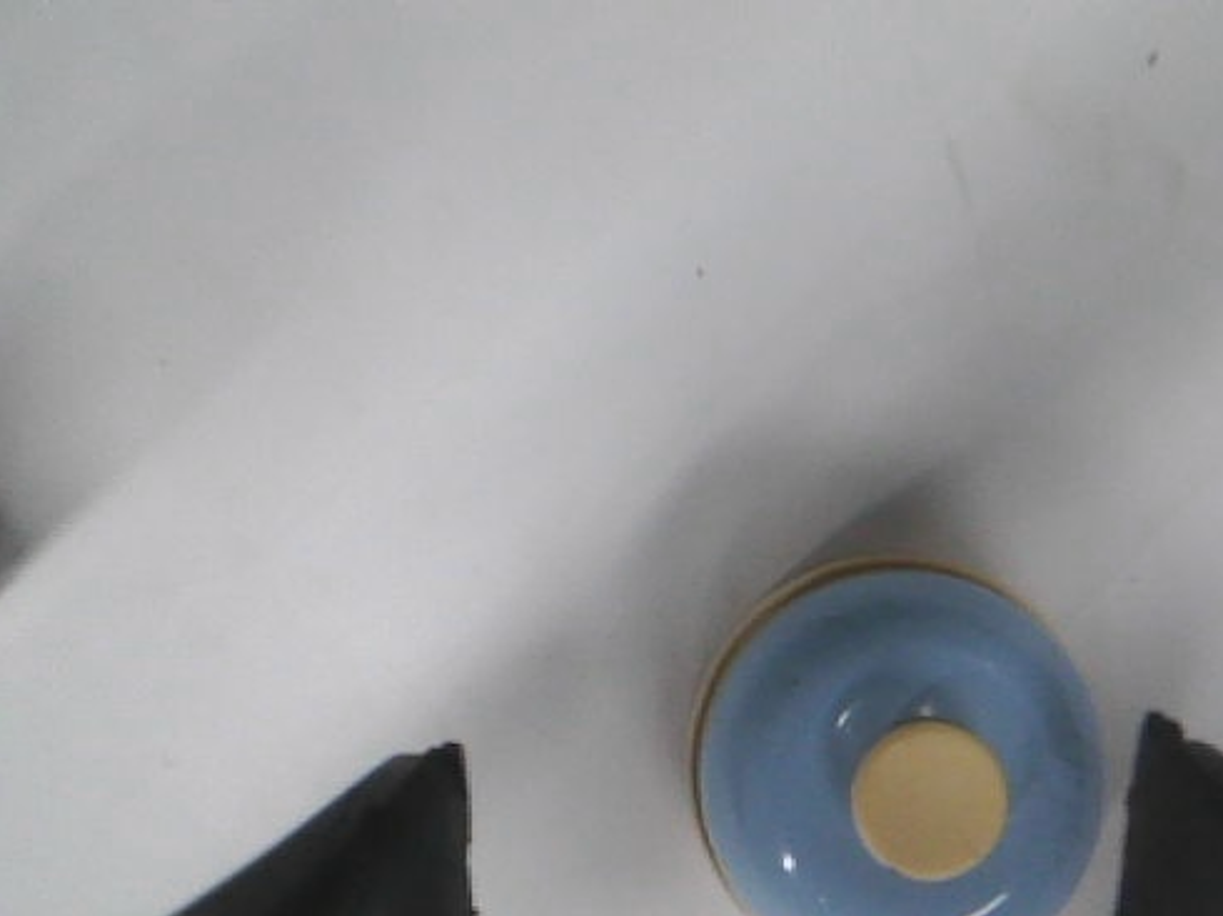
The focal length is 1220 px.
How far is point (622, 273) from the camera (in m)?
0.20
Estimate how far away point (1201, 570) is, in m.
0.20
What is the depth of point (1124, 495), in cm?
20.0
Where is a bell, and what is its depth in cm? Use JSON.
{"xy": [897, 777], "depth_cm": 15.8}
